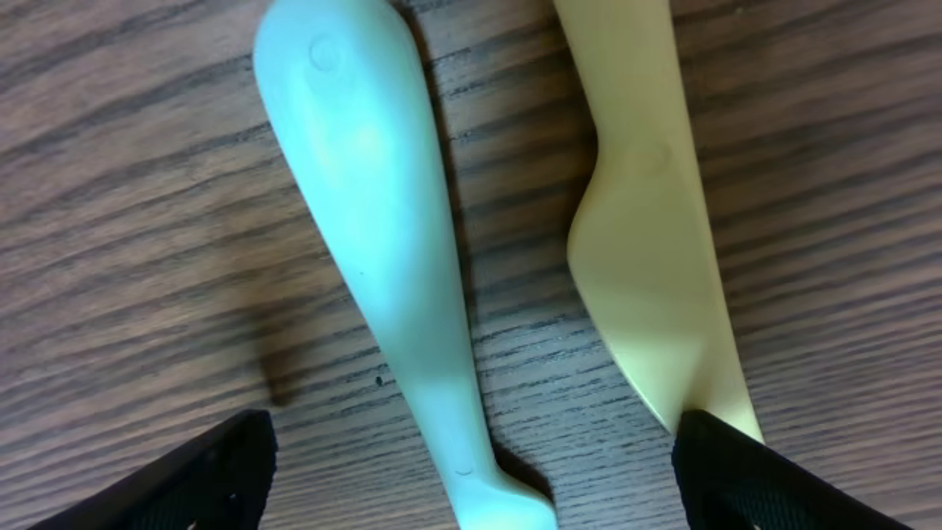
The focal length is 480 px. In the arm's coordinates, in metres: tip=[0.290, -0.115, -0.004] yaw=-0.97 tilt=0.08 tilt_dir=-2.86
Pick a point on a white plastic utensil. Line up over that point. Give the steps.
White plastic utensil: at (339, 66)
Where the gripper would land: (465, 438)
Gap right in the picture ≈ -0.016 m
Gap up in the picture ≈ 0.069 m
Picture right, in the arm's axes = (cos(yaw), sin(yaw)) = (cos(-0.97), sin(-0.97)) = (0.565, -0.825)
Picture up, in the arm's axes = (-sin(yaw), cos(yaw)) = (0.825, 0.565)
Move = gap right × picture right + gap up × picture up = -0.016 × (0.565, -0.825) + 0.069 × (0.825, 0.565) = (0.048, 0.052) m
New position = tip + move = (0.290, -0.115) + (0.048, 0.052) = (0.338, -0.063) m
Distance to move = √(0.048² + 0.052²) = 0.071 m
Lined up before moving (within 0.02 m)? 0.071 ≥ 0.02, so no
